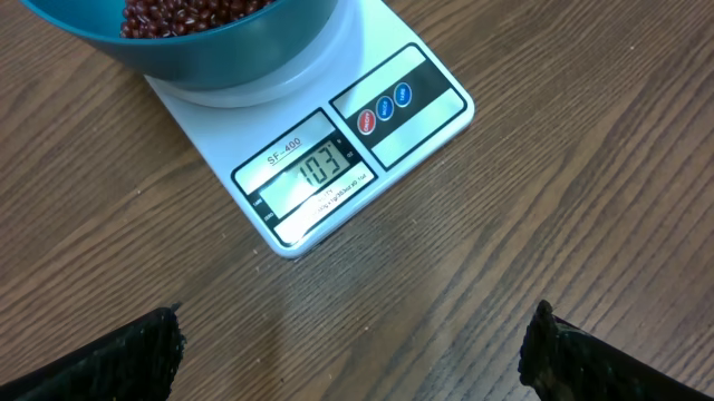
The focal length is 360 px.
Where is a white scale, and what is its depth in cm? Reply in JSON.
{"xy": [310, 137], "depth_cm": 21.5}
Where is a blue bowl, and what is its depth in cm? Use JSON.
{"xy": [214, 59], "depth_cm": 15.8}
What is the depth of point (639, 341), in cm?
20.0
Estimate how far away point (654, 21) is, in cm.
25.2
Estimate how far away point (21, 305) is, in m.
0.214
